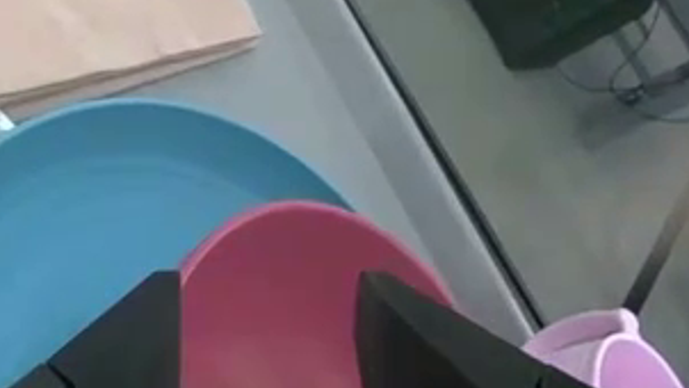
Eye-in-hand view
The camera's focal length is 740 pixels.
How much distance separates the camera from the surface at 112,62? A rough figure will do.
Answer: 29 cm.
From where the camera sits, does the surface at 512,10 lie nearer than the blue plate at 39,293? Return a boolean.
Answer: False
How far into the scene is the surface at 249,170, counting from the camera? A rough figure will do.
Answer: 31 cm.
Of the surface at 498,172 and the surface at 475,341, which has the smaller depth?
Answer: The surface at 475,341.
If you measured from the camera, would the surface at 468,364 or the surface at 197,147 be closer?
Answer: The surface at 468,364.
